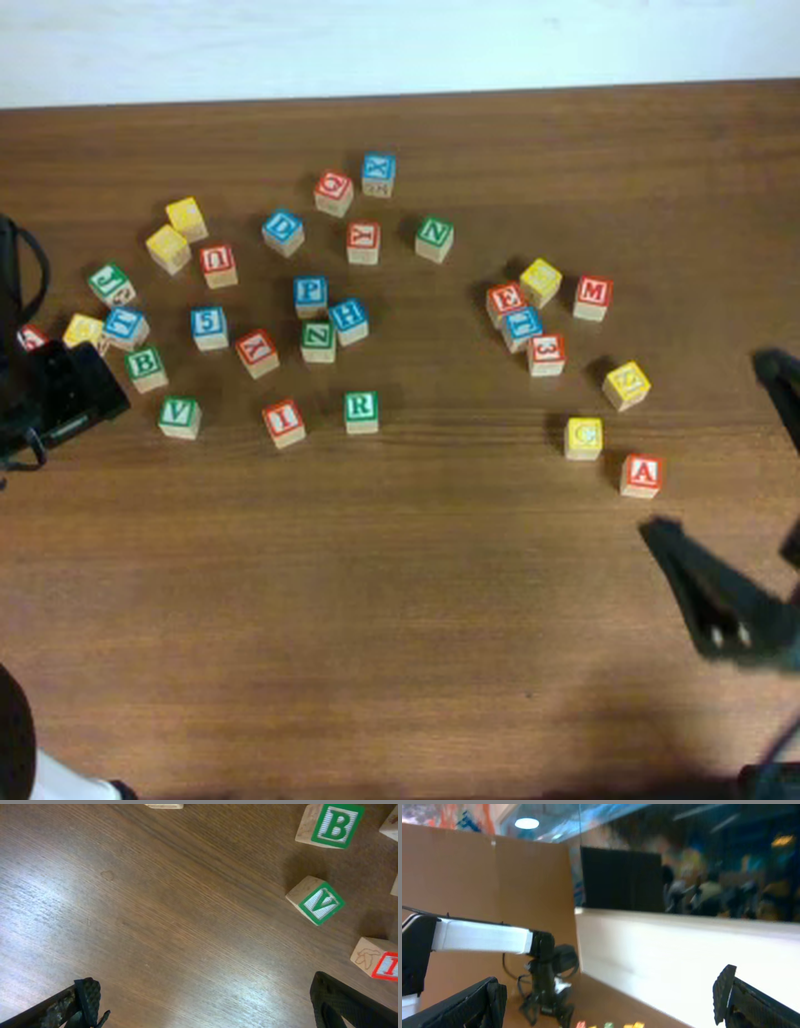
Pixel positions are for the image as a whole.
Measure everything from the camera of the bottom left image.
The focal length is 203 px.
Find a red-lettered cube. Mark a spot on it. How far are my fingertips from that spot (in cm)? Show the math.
Where the fingertips would meet: at (197, 987), depth: about 9.5 cm
Red-lettered cube: at (380, 959), depth: about 18.9 cm
Ahead = object depth - fingertip depth = 18.9 - 9.5 = 9.4 cm
Right of the fingertips: about 17.2 cm
Down from the fingertips: about 0.7 cm
Total distance = sqrt(ahead^2 + right^2 + down^2) = sqrt(9.4^2 + 17.2^2 + 0.7^2) = 19.6 cm
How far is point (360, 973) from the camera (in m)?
0.23
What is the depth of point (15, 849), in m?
0.20
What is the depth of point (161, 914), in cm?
21.6
